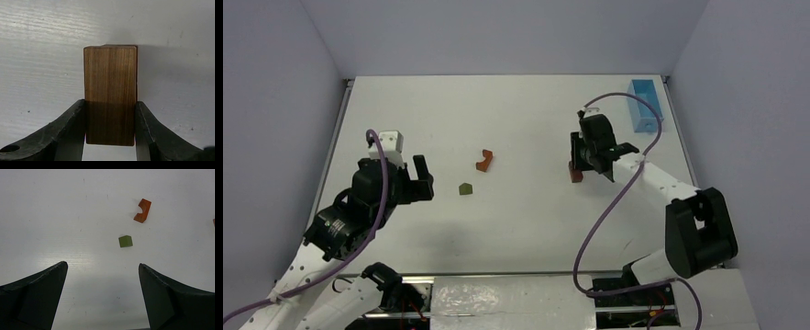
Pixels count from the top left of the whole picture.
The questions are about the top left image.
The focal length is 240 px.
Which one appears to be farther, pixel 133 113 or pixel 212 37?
pixel 212 37

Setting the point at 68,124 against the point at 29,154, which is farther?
the point at 68,124

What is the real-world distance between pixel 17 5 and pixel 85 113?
132mm

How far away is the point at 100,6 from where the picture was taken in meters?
0.207

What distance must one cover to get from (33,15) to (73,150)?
15.1cm

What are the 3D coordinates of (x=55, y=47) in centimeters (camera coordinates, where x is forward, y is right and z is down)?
(21.9, -4.7, -3.1)

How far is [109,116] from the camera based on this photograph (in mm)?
140

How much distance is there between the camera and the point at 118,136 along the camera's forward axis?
0.471ft

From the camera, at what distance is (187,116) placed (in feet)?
0.714

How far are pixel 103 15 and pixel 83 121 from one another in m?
0.110

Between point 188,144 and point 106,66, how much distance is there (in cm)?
6.9

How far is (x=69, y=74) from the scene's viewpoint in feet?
0.729

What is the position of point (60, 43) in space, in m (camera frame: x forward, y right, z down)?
(0.217, -0.042, -0.034)

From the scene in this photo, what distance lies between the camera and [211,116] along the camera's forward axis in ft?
0.706

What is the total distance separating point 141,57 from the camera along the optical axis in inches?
8.34

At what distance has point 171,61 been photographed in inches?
8.25

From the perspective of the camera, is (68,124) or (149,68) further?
(149,68)

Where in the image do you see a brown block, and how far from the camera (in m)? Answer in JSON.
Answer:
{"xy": [110, 81], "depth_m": 0.136}
